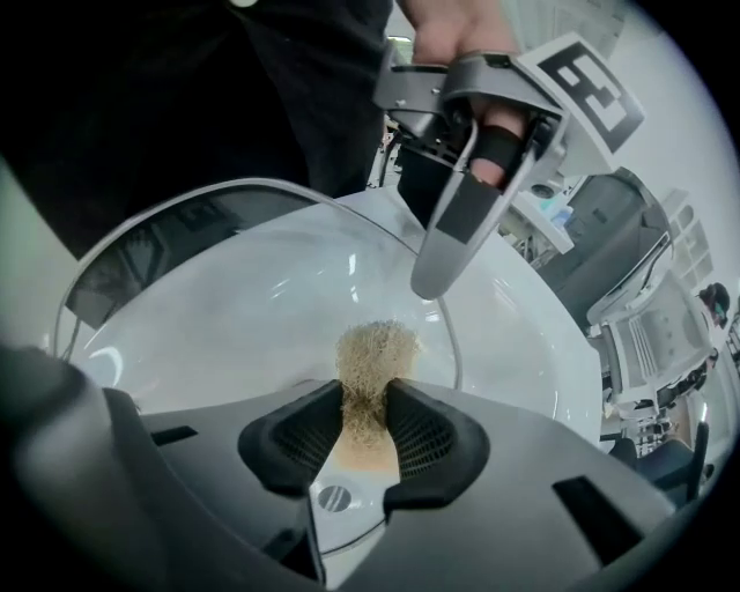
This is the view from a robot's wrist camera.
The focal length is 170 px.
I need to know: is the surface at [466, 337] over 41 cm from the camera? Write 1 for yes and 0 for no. 0
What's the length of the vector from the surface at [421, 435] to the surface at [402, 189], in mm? 156 mm
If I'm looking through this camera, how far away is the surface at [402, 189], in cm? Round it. 12 cm
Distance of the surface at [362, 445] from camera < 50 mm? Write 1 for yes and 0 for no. 0
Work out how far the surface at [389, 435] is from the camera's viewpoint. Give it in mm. 95 mm
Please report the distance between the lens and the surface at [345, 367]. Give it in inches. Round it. 4 in
